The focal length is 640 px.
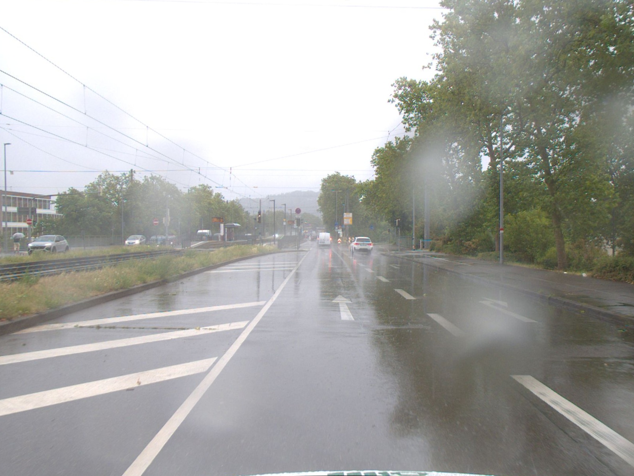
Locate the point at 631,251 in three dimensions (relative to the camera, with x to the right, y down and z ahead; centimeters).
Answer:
(1066, 43, 2124)

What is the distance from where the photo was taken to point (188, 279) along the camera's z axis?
2100 cm

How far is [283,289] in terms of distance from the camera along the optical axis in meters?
17.9

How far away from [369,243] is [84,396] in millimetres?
48801

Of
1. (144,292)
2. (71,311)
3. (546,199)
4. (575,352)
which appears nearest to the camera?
(575,352)

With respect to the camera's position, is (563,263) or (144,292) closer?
(144,292)

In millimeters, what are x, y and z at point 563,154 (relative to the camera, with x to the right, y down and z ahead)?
(10532, -3419, 26927)

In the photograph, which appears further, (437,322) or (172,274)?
(172,274)

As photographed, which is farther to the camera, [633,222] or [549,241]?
[549,241]

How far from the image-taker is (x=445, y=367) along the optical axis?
747 centimetres

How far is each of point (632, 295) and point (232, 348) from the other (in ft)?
35.4

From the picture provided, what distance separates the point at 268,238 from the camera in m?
59.7

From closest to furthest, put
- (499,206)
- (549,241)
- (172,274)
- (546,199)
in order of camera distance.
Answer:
(172,274), (546,199), (549,241), (499,206)

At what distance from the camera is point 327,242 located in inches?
3005

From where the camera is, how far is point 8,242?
64056 millimetres

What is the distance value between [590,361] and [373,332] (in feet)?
11.1

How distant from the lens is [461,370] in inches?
290

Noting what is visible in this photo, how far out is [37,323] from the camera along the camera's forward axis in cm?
1051

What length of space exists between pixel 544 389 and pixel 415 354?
2088 millimetres

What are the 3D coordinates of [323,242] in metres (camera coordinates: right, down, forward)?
(0.82, 0.53, 76.24)

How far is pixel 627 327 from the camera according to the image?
10992 mm

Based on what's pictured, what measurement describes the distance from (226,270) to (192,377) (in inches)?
751

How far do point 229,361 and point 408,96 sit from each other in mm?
40634
